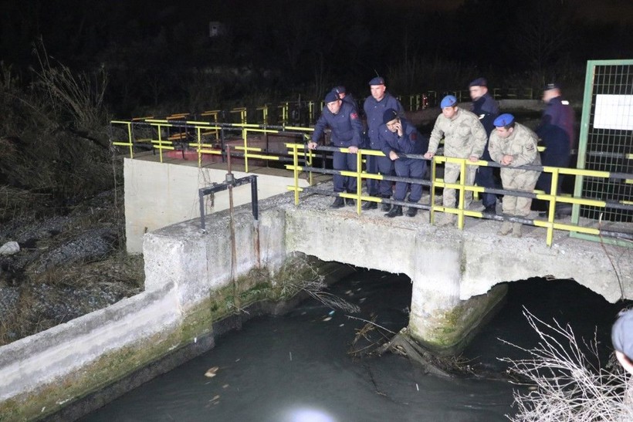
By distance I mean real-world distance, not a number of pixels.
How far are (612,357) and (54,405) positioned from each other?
240 inches

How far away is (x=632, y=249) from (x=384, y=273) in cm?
484

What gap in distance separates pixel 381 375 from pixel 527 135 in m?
3.36

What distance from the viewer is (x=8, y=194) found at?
637 inches

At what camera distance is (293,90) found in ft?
103

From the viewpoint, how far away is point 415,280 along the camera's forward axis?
7.84 m

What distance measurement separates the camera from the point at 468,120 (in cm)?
726

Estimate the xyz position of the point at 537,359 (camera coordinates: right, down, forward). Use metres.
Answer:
(2.64, 1.78, 7.32)

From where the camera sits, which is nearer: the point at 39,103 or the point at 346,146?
the point at 346,146

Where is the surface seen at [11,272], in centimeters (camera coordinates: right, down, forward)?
(-576, 116, 1155)

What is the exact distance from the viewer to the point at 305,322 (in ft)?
29.7

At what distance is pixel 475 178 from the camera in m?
7.94

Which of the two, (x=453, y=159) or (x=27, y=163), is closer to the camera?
(x=453, y=159)

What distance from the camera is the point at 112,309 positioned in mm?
6992

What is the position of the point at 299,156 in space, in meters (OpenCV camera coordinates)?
(-0.34, -1.10, 12.45)

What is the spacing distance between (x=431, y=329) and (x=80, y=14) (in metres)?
29.3

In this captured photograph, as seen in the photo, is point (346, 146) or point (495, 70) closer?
point (346, 146)

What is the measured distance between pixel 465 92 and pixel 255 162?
17512 mm

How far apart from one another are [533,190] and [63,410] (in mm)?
5784

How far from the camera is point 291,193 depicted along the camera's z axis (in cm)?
981

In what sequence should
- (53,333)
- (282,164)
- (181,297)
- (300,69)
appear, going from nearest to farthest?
(53,333)
(181,297)
(282,164)
(300,69)

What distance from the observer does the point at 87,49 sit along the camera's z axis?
1229 inches

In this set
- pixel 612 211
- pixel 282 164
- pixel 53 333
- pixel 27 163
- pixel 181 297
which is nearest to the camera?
pixel 53 333
